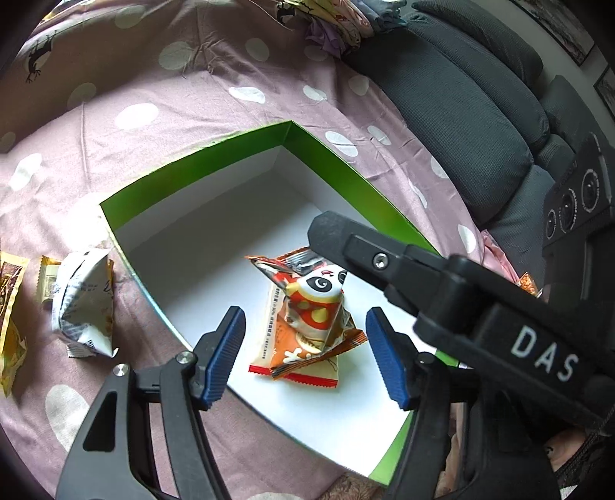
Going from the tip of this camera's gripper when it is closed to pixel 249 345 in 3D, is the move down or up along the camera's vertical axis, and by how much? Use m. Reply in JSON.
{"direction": "down", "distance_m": 0.039}

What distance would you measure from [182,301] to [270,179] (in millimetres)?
168

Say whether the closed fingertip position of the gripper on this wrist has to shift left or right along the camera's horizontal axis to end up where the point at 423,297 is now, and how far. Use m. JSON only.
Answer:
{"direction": "right", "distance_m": 0.031}

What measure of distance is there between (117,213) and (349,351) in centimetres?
22.0

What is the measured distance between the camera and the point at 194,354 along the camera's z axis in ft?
0.243

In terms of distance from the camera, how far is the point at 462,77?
0.460 metres

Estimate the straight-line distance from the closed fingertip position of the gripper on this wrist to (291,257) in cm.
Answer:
4.0

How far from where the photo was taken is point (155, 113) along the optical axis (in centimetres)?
24.2

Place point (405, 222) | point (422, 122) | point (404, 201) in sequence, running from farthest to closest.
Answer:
point (422, 122)
point (404, 201)
point (405, 222)

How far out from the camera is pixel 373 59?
0.519 m

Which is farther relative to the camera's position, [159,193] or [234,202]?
[234,202]

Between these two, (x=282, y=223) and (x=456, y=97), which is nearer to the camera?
(x=282, y=223)

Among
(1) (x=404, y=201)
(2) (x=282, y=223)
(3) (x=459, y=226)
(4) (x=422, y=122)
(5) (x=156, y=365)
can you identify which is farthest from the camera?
(4) (x=422, y=122)

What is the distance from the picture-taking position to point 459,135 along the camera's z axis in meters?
0.487

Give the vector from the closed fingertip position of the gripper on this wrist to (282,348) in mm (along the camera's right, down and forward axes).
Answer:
(-17, 31, 18)

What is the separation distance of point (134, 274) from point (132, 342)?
82mm

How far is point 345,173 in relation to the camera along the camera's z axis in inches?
8.70

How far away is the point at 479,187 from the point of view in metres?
0.505

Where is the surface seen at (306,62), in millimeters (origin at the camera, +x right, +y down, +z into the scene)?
(-5, -497, 472)

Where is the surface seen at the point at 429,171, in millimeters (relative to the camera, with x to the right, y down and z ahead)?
(300, -197, 504)

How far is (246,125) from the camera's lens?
0.296 m

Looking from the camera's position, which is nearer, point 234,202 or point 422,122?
point 234,202

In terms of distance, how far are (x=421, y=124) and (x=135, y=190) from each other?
0.644 metres

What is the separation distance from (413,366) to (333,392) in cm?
13.0

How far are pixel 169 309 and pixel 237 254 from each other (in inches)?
3.05

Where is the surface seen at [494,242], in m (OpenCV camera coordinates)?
(0.571, -0.027, 0.560)

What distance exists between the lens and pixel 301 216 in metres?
0.256
